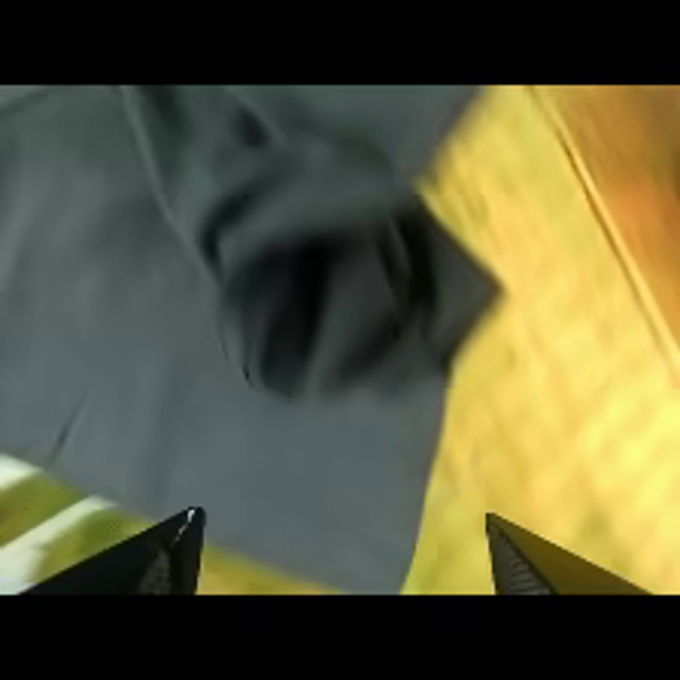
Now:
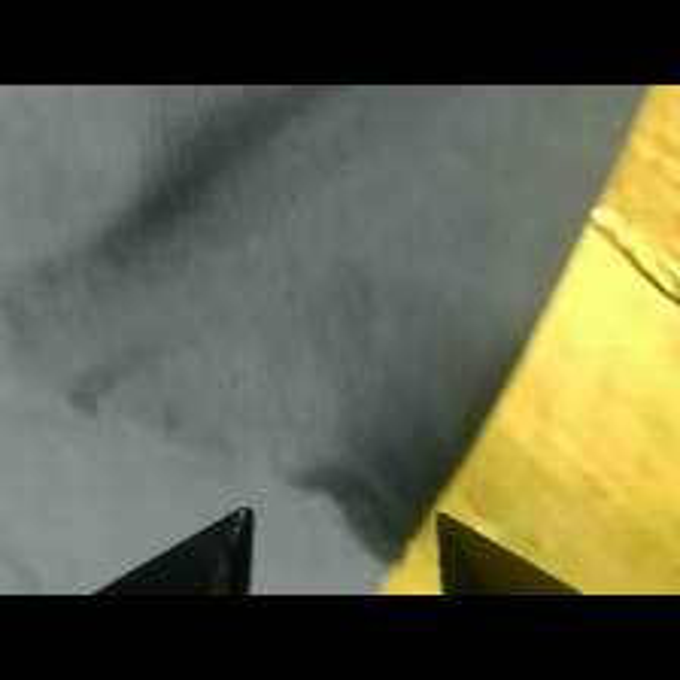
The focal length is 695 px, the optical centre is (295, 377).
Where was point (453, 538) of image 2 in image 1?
on the gripper
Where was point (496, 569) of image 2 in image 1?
on the gripper
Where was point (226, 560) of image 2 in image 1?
on the gripper
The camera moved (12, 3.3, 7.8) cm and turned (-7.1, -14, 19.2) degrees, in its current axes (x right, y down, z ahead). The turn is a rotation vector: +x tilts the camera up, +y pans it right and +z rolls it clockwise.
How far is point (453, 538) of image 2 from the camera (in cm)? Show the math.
Match in image 1: it moves with the camera, so can't triangulate
Depth ≈ 16.9 cm
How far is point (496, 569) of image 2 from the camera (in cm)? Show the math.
Match in image 1: it moves with the camera, so can't triangulate
Depth ≈ 14.9 cm
